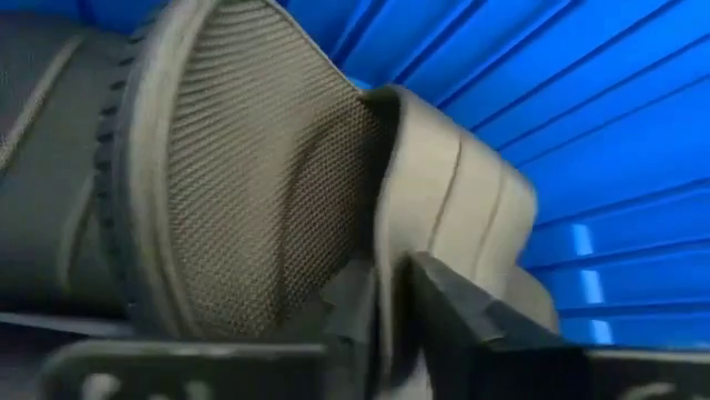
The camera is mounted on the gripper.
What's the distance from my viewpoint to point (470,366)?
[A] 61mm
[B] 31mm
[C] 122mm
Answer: A
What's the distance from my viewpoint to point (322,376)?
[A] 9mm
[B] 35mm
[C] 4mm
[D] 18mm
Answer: B
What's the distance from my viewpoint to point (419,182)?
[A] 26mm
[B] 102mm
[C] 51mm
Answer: B
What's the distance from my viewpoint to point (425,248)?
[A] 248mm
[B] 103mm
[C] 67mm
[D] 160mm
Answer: B
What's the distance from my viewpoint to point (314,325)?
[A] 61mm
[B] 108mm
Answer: A
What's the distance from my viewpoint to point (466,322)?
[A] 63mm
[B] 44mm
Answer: A
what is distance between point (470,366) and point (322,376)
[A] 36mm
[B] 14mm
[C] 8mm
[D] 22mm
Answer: A
